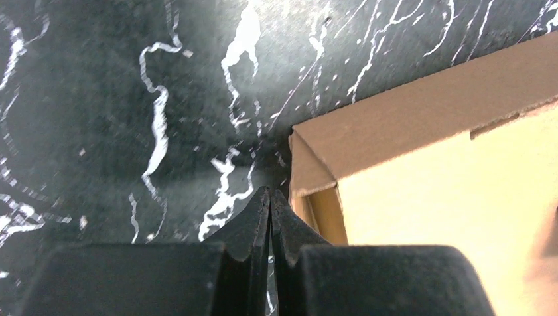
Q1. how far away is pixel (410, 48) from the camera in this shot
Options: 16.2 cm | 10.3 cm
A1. 16.2 cm

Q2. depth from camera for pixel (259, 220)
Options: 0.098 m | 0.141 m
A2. 0.098 m

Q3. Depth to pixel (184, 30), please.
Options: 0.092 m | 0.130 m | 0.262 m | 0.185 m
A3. 0.130 m

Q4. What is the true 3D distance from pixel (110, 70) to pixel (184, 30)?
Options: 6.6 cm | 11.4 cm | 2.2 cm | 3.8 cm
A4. 3.8 cm

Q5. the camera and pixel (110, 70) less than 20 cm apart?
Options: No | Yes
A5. Yes

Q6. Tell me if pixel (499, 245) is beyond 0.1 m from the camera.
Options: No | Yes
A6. Yes

